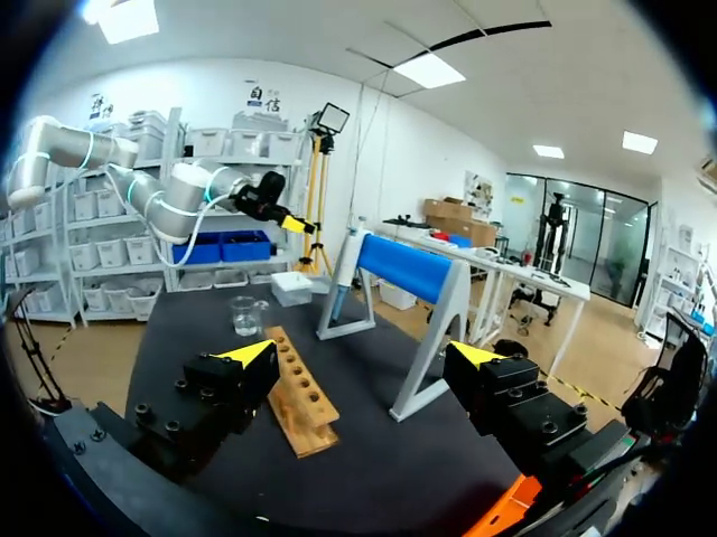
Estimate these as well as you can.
Prompt: What's the distance to point (433,408) from the camera position?
Response: approximately 0.36 metres

Prompt: If I drew a straight line from point (553,184) to point (203,107), how long would it be?
Response: approximately 6.53 metres

Prompt: please estimate depth for point (506,323)
Response: approximately 2.22 metres

Prompt: How far is point (203,107) from me, looking through this camera?
Response: approximately 1.56 metres

